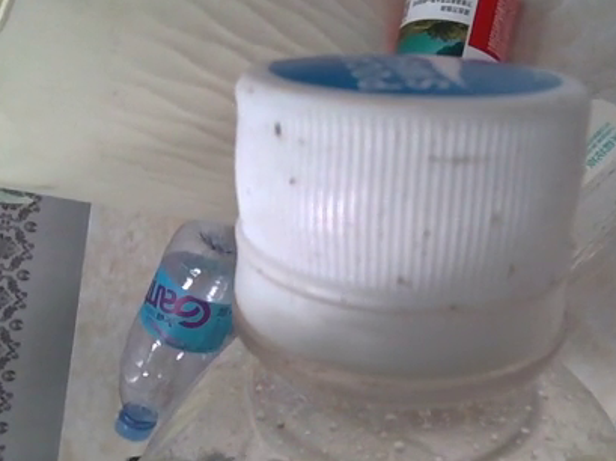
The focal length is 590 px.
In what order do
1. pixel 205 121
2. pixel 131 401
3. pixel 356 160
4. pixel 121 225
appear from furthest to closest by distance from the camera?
pixel 121 225, pixel 131 401, pixel 205 121, pixel 356 160

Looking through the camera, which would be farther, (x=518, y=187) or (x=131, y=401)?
(x=131, y=401)

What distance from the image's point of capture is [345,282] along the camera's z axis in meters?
0.07

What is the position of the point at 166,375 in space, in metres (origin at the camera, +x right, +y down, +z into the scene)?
(-0.111, 0.116, 0.475)

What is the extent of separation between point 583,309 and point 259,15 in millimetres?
215

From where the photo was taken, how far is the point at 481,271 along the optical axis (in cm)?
6.8

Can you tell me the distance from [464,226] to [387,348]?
0.056 ft

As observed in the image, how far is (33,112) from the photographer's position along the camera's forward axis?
257 millimetres

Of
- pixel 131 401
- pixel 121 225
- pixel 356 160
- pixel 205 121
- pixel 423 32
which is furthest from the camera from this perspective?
pixel 121 225

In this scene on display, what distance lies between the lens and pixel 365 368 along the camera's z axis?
0.232 feet

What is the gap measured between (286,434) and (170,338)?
389mm

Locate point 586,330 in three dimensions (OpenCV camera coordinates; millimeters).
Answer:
(141, 51, 285)

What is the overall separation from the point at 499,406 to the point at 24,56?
0.751 feet

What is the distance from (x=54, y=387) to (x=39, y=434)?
0.06 metres

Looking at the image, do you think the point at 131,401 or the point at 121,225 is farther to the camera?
the point at 121,225

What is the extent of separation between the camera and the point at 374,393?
0.234 ft

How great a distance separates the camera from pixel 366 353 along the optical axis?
0.07 metres

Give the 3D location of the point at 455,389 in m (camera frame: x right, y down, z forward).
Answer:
(0.018, 0.020, 0.071)

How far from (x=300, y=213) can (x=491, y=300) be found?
0.03 metres

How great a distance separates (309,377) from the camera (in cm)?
7.4

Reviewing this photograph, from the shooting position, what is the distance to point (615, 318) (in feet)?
0.91

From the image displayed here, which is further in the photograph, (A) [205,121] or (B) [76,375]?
(B) [76,375]

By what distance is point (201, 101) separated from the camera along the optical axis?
291 mm
